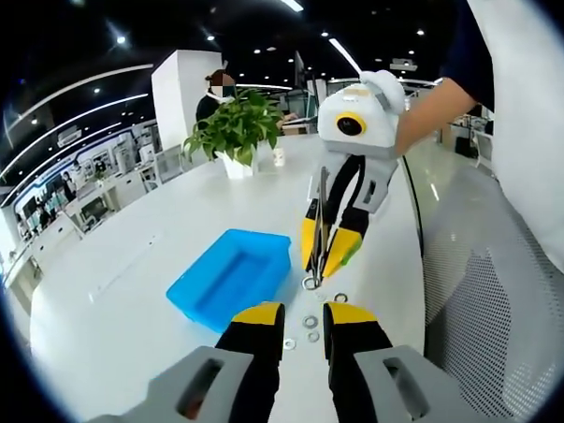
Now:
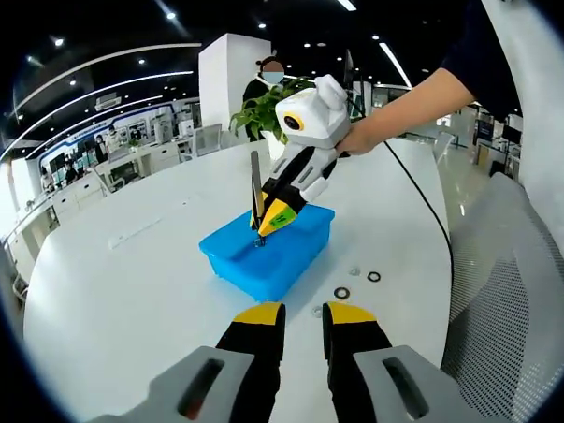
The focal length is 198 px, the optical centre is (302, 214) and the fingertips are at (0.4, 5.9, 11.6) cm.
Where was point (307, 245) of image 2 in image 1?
[269, 276]
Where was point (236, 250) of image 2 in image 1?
[202, 291]
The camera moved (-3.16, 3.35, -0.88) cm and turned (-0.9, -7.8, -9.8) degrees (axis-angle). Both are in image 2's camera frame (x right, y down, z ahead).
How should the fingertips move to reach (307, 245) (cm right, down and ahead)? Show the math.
Same point in image 1: (269, 276)
Lens distortion: too large to triangulate
Depth by eye: about 24.3 cm
Right of the camera = (x - centre x) * depth / focal length = (307 - 302) * 24.3 / 198 = 0.6 cm
Down from the camera = (y - centre y) * depth / focal length = (245 - 214) * 24.3 / 198 = 3.8 cm
Offset = (right, down, depth) - fingertips = (0.6, 3.8, 24.3) - (0.4, 5.9, 11.6) = (0.2, -2.1, 12.7) cm
Between the fingers? no
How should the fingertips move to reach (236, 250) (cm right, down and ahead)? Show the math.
Same point in image 1: (202, 291)
Lens distortion: too large to triangulate
Depth by eye: about 28.5 cm
Right of the camera: about -10.0 cm
Down from the camera: about 5.5 cm
Offset = (right, down, depth) - fingertips = (-10.0, 5.5, 28.5) - (0.4, 5.9, 11.6) = (-10.4, -0.4, 16.9) cm
Between the fingers? no
